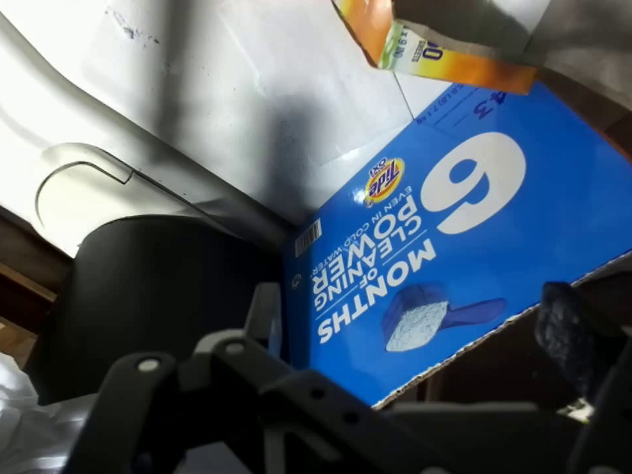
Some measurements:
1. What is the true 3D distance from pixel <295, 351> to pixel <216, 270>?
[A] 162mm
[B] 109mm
B
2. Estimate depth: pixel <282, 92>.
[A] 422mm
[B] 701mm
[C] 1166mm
A
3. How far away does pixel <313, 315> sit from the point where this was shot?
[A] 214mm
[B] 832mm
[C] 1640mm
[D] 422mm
D
